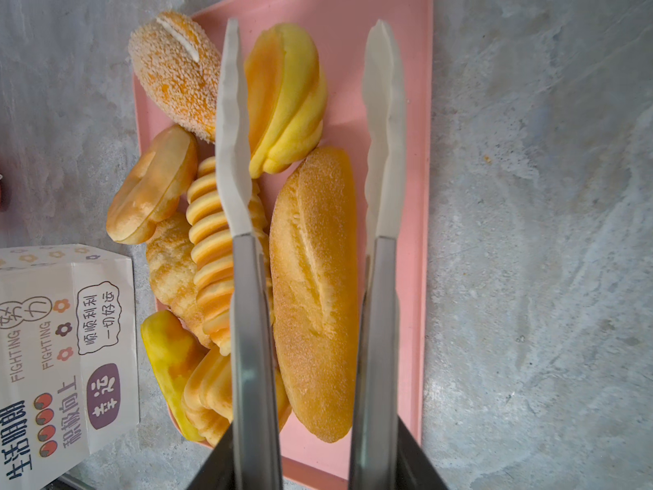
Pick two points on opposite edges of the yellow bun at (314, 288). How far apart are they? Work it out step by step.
Physical size ≈ 18.3 cm
Opposite edges: (310, 153), (319, 438)
Size in pixels = √((319 − 310)² + (438 − 153)²) = 285 px
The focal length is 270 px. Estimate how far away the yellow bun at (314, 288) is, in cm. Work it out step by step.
Distance from the camera = focal length × physical size / size in pixels = 270 × 18.3 / 285 = 17.3 cm
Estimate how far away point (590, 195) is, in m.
0.15
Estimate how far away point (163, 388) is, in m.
0.24
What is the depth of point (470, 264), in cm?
18.2
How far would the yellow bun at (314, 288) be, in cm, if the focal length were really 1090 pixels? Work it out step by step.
Distance from the camera = focal length × physical size / size in pixels = 1090 × 18.3 / 285 = 70.0 cm
